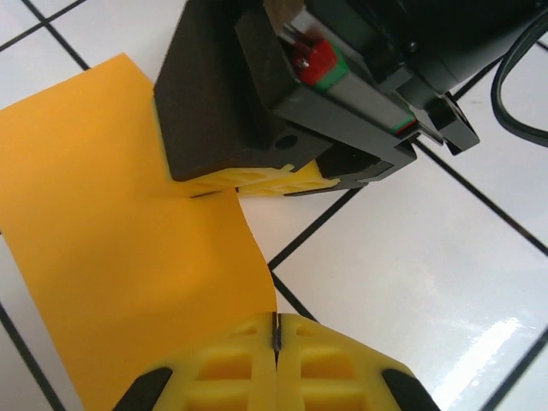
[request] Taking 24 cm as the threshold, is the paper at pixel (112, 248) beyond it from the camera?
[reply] no
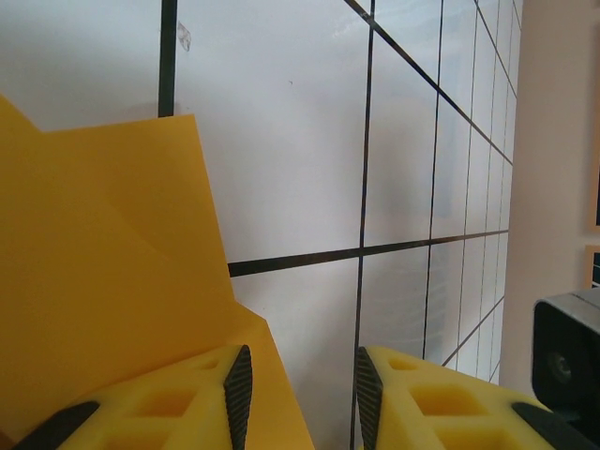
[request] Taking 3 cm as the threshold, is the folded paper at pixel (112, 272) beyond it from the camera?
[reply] yes
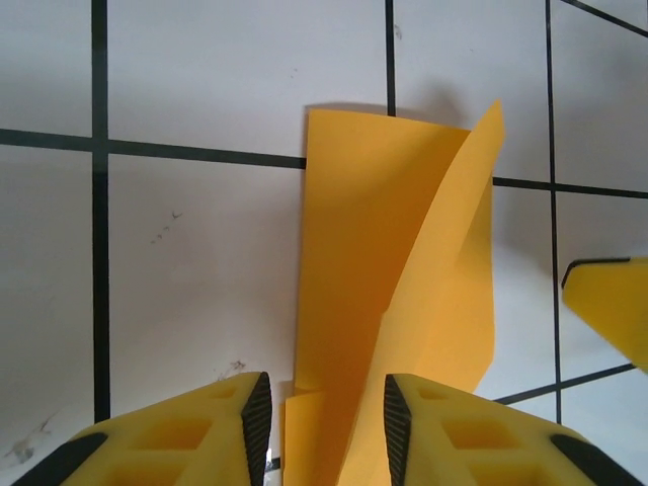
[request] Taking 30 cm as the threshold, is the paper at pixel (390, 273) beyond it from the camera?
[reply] no
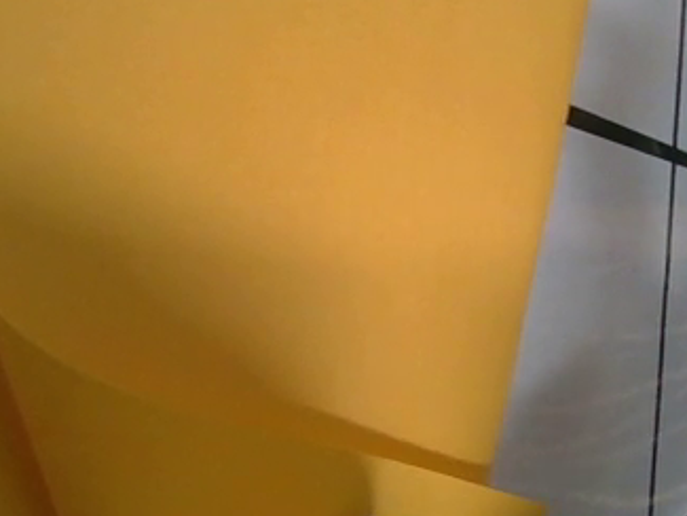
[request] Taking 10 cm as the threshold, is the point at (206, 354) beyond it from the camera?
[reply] no
